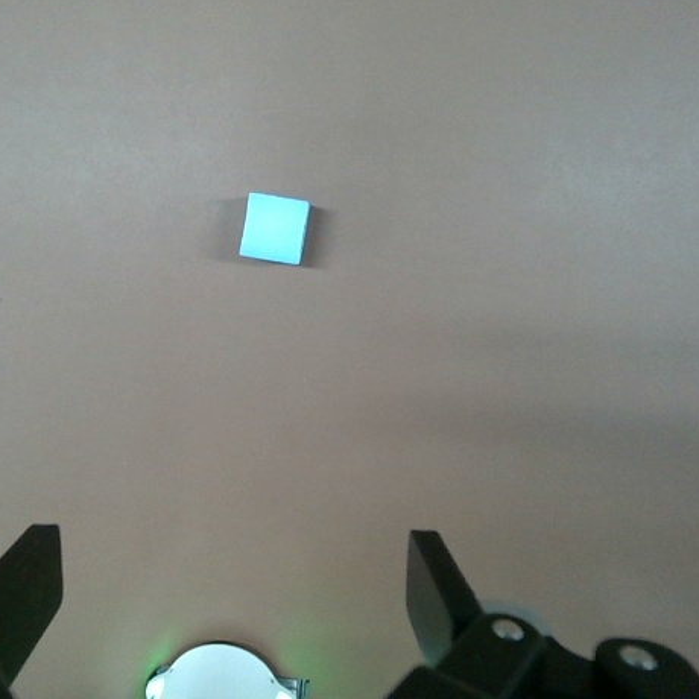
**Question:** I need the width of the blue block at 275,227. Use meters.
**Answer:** That'd be about 0.059 m.

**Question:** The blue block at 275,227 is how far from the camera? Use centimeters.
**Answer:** Approximately 57.1 cm.

